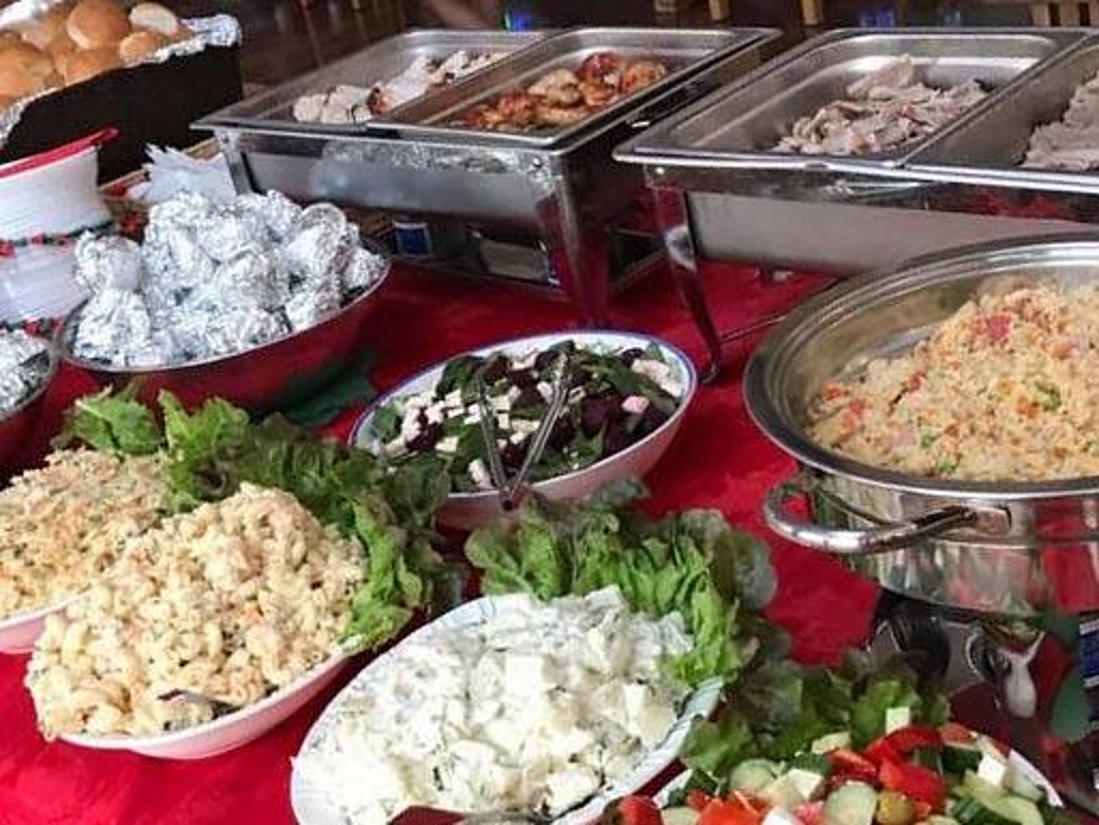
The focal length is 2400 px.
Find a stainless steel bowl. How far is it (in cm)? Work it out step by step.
Position in the image: (247, 369)
Edge pixels: (67, 361), (354, 343)
Size in the image = sqrt((354 - 67)^2 + (361 - 343)^2) = 288 px
Physical size: about 26.8 cm
Depth = focal length * physical size / size in the image = 2400 * 26.8 / 288 = 223.3 cm
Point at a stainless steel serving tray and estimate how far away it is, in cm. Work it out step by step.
Position in the image: (827, 80)
Edge pixels: (618, 153), (1080, 33)
Size in the image = sqrt((1080 - 618)^2 + (153 - 33)^2) = 477 px
Physical size: about 44.3 cm
Depth = focal length * physical size / size in the image = 2400 * 44.3 / 477 = 222.9 cm
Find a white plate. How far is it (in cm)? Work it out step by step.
Position in the image: (1010, 759)
Edge pixels: (654, 798), (1044, 776)
Size in the image = sqrt((1044 - 654)^2 + (798 - 776)^2) = 391 px
Physical size: about 24.1 cm
Depth = focal length * physical size / size in the image = 2400 * 24.1 / 391 = 147.9 cm
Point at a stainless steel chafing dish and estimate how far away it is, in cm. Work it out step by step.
Position in the image: (502, 166)
Edge pixels: (241, 187), (776, 37)
Size in the image = sqrt((776 - 241)^2 + (187 - 37)^2) = 556 px
Physical size: about 53.6 cm
Depth = focal length * physical size / size in the image = 2400 * 53.6 / 556 = 231.4 cm
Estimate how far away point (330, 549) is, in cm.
184.1
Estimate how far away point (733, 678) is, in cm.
161.9
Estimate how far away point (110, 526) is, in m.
1.955
